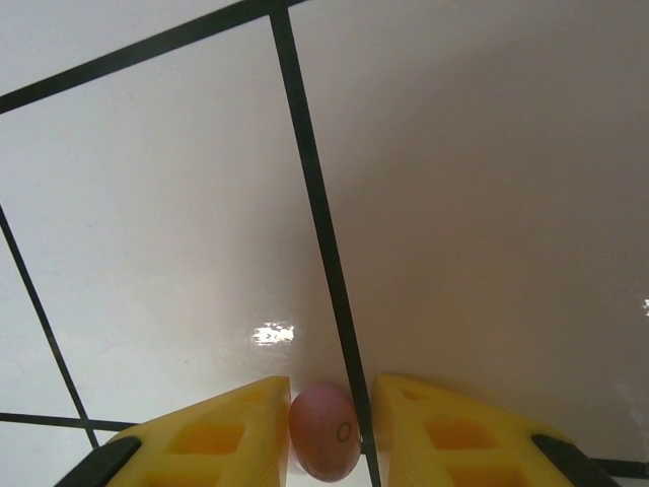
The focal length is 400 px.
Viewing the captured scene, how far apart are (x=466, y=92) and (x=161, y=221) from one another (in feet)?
0.239

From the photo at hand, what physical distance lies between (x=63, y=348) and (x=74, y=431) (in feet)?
0.114

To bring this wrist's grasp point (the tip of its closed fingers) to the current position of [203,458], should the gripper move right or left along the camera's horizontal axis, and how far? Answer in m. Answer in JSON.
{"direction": "left", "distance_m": 0.020}

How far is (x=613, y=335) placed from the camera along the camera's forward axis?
0.233ft

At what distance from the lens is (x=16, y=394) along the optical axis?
14.3 centimetres

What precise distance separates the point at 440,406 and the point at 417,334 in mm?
15

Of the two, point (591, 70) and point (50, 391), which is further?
point (50, 391)

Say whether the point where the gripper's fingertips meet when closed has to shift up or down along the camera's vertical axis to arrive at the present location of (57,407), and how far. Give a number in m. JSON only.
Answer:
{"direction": "down", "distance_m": 0.021}

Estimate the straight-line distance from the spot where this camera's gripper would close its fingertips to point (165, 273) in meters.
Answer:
0.051

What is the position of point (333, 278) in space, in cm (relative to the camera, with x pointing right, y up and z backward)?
(0.2, -0.7, -8.6)

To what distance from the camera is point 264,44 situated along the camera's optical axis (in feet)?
0.249

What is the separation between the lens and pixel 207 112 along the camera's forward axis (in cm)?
8.4

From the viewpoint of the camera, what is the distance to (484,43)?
6.4 centimetres

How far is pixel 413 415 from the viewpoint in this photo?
0.228 feet

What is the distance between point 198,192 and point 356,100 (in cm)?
4.1

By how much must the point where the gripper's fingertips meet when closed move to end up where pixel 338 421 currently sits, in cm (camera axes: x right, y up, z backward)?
(0.1, -0.2, 0.9)

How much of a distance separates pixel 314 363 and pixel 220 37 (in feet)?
0.240

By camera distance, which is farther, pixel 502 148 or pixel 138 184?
pixel 138 184

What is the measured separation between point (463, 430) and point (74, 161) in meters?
0.108

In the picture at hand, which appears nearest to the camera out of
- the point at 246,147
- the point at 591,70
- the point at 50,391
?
the point at 591,70

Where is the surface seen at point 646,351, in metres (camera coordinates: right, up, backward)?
(0.057, -0.018, -0.070)

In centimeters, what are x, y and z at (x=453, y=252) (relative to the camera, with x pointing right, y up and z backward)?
(2.5, -0.1, -7.6)

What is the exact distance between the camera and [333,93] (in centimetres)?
7.4

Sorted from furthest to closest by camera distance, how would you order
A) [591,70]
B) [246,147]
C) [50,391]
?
[50,391] > [246,147] > [591,70]

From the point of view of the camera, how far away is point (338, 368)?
9.3cm

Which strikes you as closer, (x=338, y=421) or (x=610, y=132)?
(x=610, y=132)

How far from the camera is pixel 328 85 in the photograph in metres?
0.074
